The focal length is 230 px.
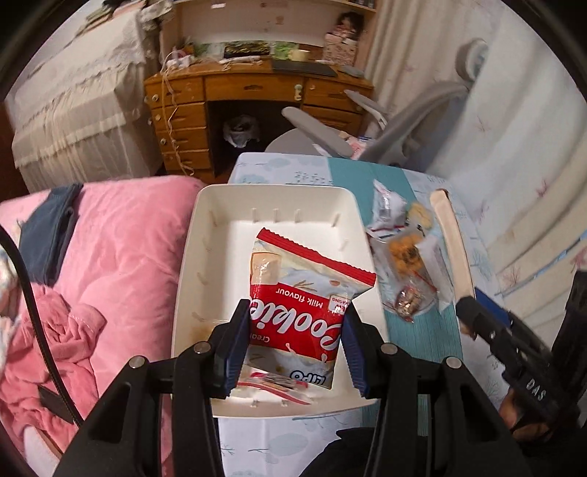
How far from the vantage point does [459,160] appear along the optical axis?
1.677ft

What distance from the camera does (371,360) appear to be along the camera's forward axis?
71 mm

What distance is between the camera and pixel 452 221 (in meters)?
0.141

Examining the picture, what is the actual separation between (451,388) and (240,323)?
8.9cm

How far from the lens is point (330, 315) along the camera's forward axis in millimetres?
105

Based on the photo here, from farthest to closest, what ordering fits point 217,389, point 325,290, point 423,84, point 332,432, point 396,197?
1. point 423,84
2. point 396,197
3. point 332,432
4. point 325,290
5. point 217,389

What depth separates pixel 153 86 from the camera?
0.743m

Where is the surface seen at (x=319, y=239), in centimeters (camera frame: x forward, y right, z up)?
(39.6, 4.9, 1.6)

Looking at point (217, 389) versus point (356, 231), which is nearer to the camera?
point (217, 389)

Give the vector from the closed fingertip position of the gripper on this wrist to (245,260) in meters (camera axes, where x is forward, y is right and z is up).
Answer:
(0.229, -0.074, 0.016)

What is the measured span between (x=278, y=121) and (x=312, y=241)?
1.325m

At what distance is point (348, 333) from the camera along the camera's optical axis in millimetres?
94

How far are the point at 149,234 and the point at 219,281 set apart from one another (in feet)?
1.028

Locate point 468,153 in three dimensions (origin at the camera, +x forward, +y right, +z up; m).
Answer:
(0.470, 0.519, 0.280)

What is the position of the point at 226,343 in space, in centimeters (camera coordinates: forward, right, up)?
(8.1, -2.6, -3.7)

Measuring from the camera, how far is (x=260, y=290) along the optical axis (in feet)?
0.355

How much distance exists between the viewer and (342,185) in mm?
484

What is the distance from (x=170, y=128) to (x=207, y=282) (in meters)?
1.100

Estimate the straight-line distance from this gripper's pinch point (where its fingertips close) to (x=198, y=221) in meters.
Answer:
0.235

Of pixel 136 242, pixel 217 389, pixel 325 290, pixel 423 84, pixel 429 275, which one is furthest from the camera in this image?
pixel 423 84

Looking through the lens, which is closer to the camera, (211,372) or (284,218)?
(211,372)

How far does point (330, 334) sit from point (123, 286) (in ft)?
1.733

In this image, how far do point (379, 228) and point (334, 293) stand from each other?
334 millimetres

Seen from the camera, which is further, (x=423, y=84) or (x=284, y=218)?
(x=423, y=84)

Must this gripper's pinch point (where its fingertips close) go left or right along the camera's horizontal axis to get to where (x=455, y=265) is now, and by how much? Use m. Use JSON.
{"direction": "right", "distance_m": 0.124}

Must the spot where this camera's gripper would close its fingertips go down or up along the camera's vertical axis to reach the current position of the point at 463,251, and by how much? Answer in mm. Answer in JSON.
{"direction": "up", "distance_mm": 33}

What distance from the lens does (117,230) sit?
49.3 cm
